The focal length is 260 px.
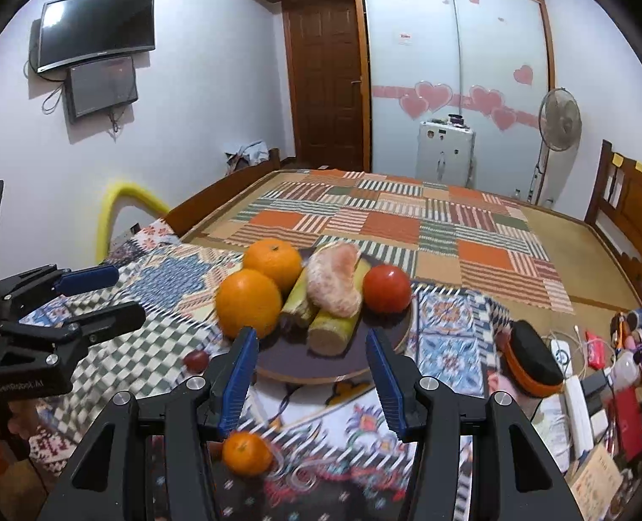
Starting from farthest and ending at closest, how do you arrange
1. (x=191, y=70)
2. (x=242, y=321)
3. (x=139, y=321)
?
(x=191, y=70) > (x=242, y=321) > (x=139, y=321)

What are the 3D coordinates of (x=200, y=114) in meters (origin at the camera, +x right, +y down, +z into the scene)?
(-0.823, -1.033, 1.479)

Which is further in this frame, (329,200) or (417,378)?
(329,200)

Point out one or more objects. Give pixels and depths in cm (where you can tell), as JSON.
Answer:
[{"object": "dark round plate", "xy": [395, 338]}, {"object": "dark plum", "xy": [195, 359], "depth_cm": 21.0}, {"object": "peeled pomelo segment", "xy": [333, 281], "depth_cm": 22.1}, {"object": "tomato", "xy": [387, 289], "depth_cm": 23.0}]

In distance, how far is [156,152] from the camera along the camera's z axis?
1.219 metres

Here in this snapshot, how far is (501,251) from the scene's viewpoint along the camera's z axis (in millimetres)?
679

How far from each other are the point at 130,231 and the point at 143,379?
1330 mm

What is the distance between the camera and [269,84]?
7.146ft

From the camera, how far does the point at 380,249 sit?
0.708 metres

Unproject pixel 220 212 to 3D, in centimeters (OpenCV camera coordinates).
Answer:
(-40.1, -19.7, 98.1)

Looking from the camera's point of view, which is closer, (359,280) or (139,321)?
(139,321)

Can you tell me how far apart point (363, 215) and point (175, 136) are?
130.9cm

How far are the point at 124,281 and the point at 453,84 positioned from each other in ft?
7.111

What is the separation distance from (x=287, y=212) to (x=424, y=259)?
513 mm

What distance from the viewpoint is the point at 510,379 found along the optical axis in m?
0.309

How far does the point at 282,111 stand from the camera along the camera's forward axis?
2545 millimetres

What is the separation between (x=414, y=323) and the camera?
257 millimetres

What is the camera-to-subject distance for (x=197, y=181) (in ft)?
5.290
